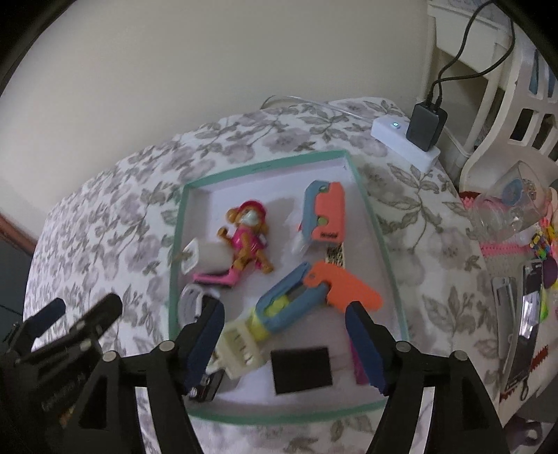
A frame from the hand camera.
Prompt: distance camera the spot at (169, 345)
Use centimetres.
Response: 7.1 cm

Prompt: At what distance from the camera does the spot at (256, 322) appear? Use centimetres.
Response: 19.4 cm

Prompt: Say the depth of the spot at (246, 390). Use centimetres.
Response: 18.1 cm

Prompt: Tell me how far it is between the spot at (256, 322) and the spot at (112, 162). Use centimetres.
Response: 63.5 cm

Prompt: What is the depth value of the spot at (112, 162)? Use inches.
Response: 17.8 in

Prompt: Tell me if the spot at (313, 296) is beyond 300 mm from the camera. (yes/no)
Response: no

